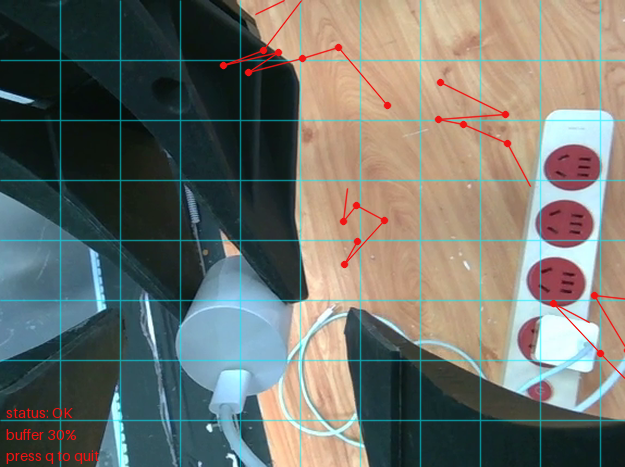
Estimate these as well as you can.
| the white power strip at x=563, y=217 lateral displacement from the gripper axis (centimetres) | right 24 |
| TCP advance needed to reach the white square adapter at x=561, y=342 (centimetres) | 7 |
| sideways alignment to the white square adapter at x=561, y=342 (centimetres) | right 21 |
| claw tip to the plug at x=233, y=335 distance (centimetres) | 1 |
